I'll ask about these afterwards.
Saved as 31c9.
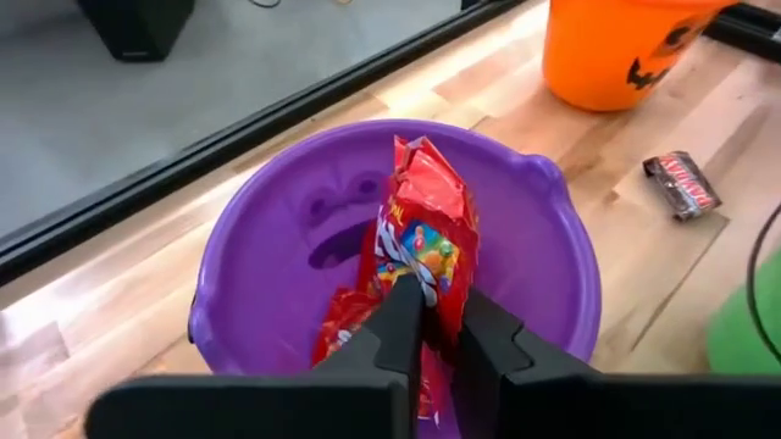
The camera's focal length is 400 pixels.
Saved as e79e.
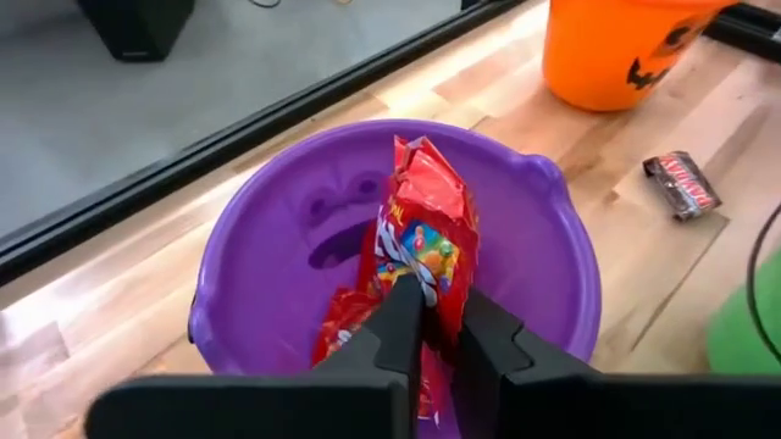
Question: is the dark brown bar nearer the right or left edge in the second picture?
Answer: right

